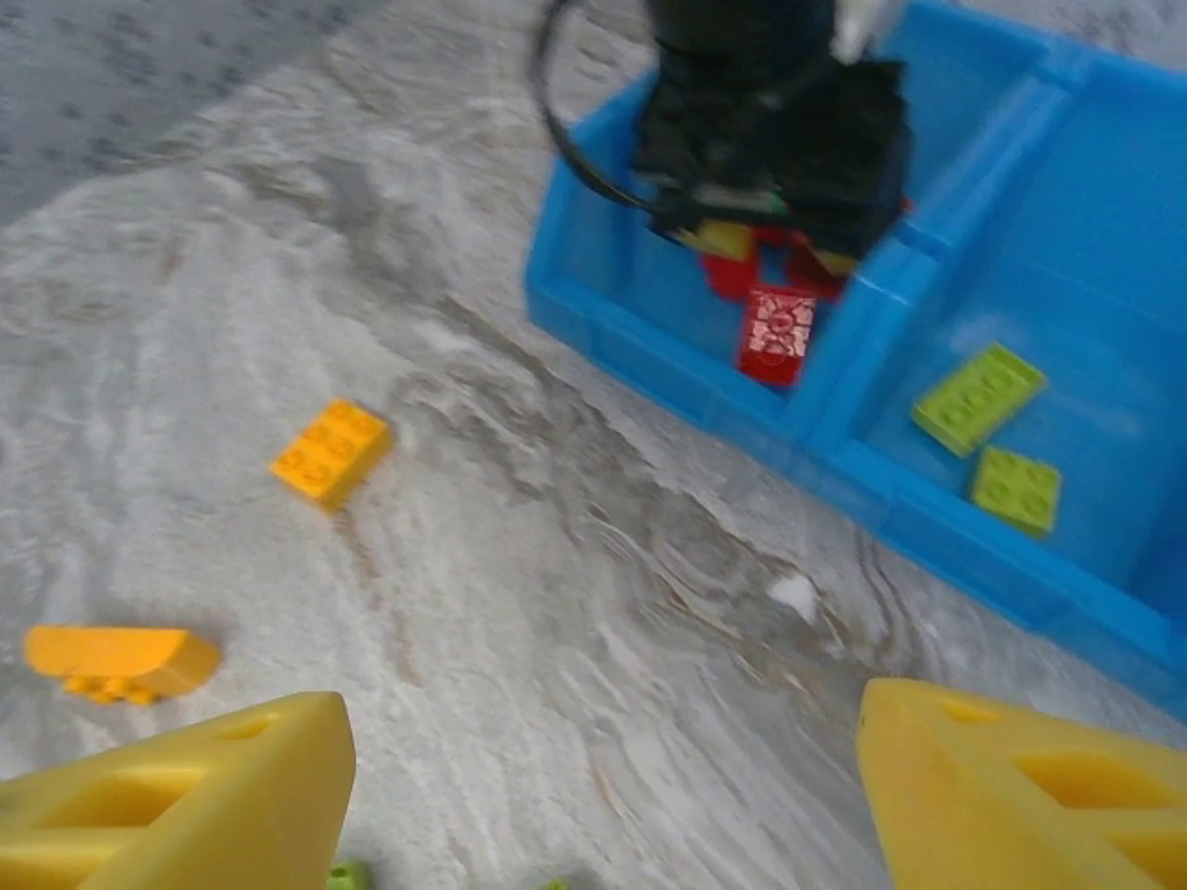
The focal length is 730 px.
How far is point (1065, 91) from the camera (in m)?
0.317
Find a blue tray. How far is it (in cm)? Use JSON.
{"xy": [631, 334], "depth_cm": 32.2}
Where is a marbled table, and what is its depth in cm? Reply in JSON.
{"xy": [557, 557], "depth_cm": 32.5}
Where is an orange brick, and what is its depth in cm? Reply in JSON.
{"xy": [331, 451], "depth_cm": 33.5}
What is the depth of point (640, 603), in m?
0.312
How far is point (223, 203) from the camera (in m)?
0.466
